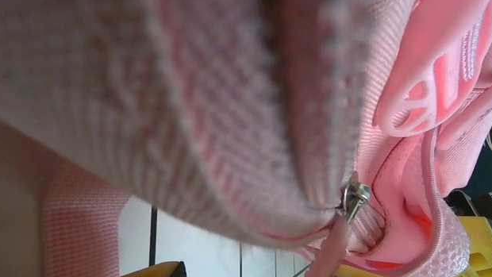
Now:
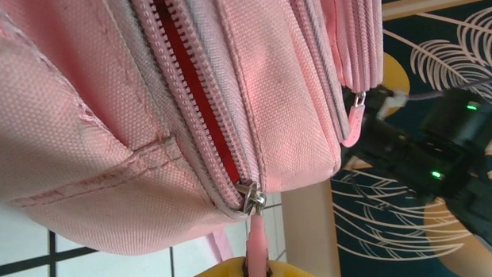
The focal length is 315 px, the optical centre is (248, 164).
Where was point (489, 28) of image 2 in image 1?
out of view
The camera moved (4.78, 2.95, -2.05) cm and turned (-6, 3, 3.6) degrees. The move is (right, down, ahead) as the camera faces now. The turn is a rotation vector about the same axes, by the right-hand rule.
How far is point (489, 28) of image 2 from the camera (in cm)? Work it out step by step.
Same point in image 1: out of view, so can't triangulate
Estimated depth ~ 70.2 cm
